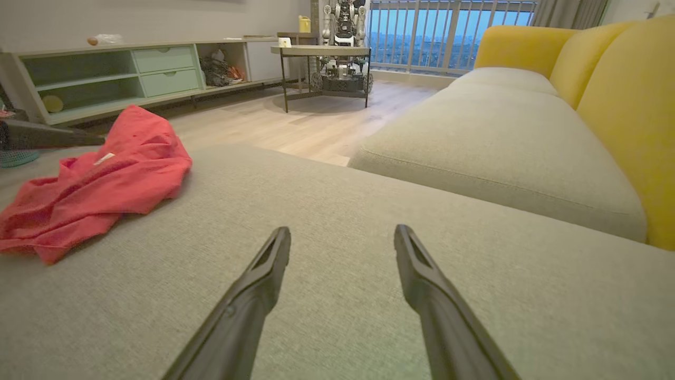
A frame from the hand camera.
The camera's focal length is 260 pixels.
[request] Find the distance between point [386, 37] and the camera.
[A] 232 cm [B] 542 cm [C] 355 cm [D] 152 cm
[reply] C
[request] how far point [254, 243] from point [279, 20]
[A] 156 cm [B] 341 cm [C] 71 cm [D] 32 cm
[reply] B
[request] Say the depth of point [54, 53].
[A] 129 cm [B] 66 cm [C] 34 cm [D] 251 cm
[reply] A
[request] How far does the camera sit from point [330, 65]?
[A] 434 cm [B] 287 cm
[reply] B
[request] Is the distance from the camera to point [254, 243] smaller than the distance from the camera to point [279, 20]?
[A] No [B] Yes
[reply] B
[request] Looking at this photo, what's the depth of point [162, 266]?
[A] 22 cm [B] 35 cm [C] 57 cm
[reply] A
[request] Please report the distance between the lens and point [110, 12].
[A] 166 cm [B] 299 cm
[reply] A
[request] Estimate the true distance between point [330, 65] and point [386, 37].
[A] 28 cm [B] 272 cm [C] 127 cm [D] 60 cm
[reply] C
